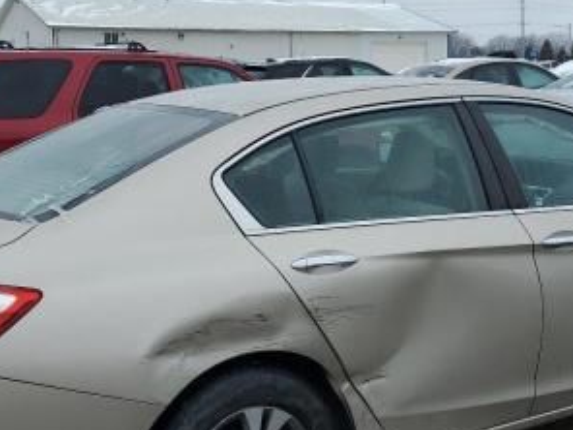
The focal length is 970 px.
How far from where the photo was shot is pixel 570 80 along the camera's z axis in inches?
494

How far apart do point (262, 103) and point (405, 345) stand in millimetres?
1000

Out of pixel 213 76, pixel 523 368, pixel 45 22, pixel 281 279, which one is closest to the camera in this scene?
pixel 281 279

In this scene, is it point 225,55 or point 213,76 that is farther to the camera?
point 225,55

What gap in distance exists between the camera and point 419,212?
348cm

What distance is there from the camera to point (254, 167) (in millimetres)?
3237

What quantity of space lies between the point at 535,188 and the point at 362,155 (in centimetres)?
77

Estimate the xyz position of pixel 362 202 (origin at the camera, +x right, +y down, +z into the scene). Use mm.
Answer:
(265, -45, 3378)

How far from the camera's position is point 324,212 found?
3.27m

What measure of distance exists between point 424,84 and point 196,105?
2.94 feet

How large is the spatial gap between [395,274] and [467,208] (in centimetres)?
49

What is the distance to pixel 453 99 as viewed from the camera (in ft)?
12.4

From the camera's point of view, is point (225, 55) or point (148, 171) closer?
point (148, 171)

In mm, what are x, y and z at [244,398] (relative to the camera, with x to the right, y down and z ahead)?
(-125, 548, 2964)

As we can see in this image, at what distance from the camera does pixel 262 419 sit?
3019 mm

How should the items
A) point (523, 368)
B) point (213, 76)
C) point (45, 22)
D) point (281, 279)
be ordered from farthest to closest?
1. point (45, 22)
2. point (213, 76)
3. point (523, 368)
4. point (281, 279)

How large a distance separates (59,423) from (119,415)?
166 mm

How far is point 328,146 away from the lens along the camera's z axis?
3407 mm

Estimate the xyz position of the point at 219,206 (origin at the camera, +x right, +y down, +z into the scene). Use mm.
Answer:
(-212, -29, 3104)

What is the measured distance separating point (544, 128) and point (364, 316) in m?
1.33

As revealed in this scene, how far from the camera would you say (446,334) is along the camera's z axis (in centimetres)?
338

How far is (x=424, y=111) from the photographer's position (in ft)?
12.1

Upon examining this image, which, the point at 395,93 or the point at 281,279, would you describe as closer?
the point at 281,279
